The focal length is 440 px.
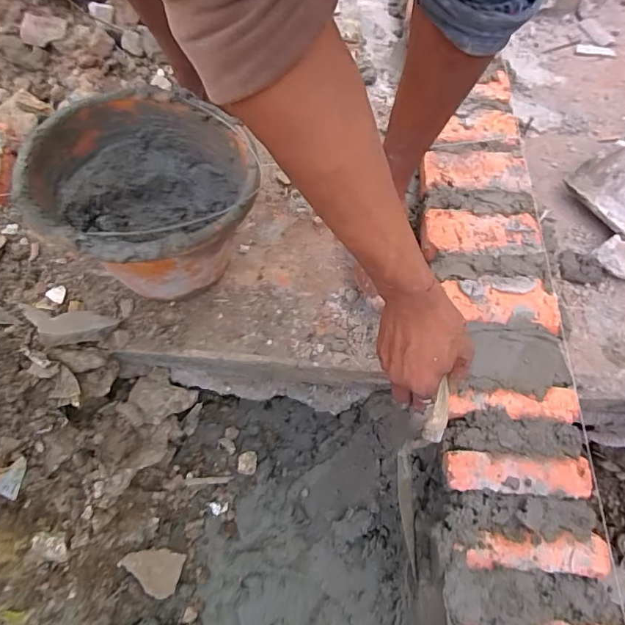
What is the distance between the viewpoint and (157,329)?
58.1cm

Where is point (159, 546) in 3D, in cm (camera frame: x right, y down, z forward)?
(-20.5, 31.4, 58.6)

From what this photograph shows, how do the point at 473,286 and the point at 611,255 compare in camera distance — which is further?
the point at 611,255

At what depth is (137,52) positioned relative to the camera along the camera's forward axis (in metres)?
0.78

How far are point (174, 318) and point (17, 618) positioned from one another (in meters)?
0.37

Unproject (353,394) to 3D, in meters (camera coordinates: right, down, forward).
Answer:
(0.060, 0.119, 0.634)

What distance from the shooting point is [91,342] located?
0.56 m

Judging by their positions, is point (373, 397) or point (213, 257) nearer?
point (213, 257)

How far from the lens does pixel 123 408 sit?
58.2 cm

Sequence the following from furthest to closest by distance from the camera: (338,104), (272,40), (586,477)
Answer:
(586,477) > (338,104) > (272,40)

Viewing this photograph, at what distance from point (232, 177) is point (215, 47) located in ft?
1.02

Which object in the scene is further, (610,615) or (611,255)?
(611,255)

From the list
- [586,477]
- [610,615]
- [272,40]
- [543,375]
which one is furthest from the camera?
[543,375]

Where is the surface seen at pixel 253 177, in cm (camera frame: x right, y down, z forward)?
(-6.6, -14.9, 49.4)

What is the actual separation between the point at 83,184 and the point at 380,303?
1.285 feet

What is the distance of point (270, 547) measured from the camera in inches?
23.59

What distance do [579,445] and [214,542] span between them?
491mm

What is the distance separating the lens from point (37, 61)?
2.551 ft

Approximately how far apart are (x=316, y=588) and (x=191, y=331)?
0.37 meters

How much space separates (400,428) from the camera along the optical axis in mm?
588

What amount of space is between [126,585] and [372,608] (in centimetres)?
30.5

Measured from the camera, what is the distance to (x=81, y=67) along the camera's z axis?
77.5 cm

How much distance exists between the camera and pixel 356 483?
59.8 cm
